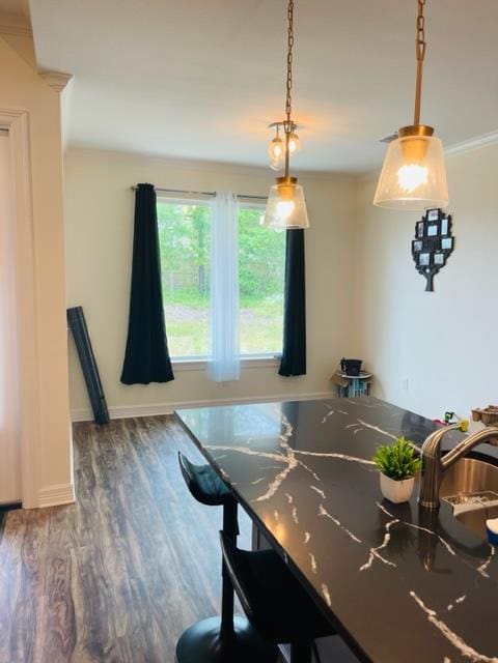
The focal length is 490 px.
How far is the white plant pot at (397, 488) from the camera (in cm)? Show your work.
Edge pixels: (380, 488), (414, 488)
True span: about 8.9 cm
Span in the image = 414 - 380 = 34 px
Depth = focal length * true span / span in the image = 490 * 8.9 / 34 = 128.3 cm
